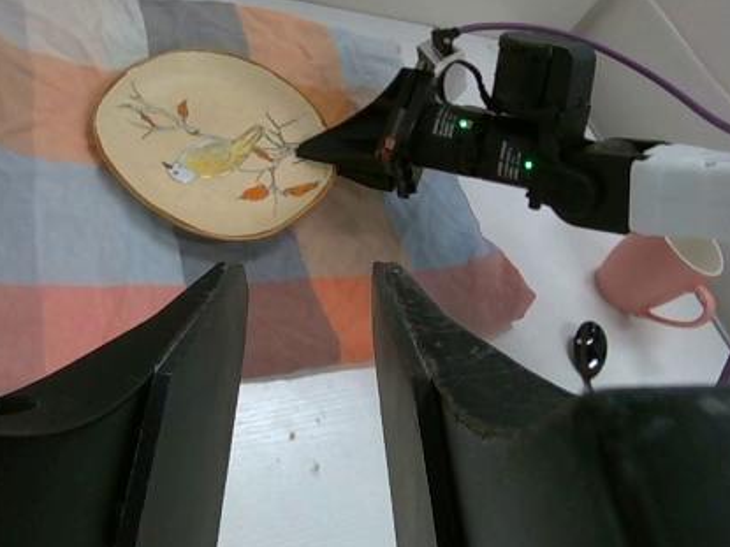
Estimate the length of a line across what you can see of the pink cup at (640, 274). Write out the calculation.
True size ≈ 10.3 cm
Edges: (598, 267), (704, 285)
Size in the image = √((704 − 598)² + (285 − 267)²) = 108 px
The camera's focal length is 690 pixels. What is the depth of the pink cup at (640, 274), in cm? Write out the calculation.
Distance = focal length × true size ÷ size in the image = 690 × 10.3 ÷ 108 = 65.8 cm
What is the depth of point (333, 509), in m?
0.455
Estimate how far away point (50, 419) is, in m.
0.066
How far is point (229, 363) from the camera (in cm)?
12.9
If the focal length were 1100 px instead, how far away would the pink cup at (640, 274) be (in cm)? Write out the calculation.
Distance = focal length × true size ÷ size in the image = 1100 × 10.3 ÷ 108 = 104.9 cm
